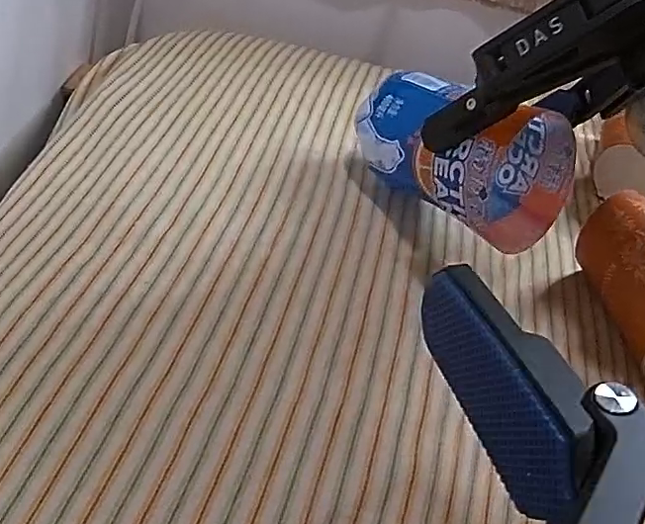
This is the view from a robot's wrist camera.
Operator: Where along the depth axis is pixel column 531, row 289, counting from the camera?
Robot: Estimated at 32.6 centimetres.
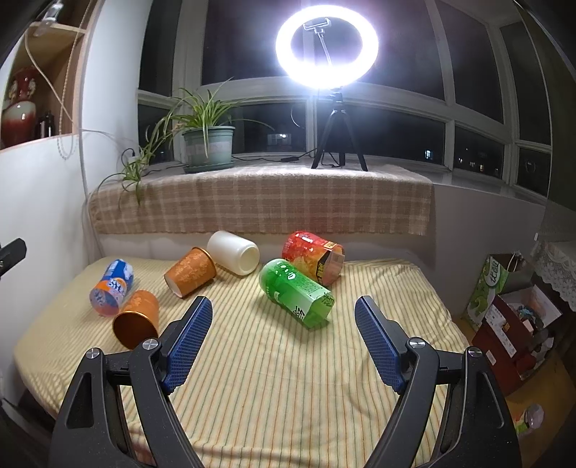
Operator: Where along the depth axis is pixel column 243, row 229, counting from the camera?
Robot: Estimated at 48.0 centimetres.
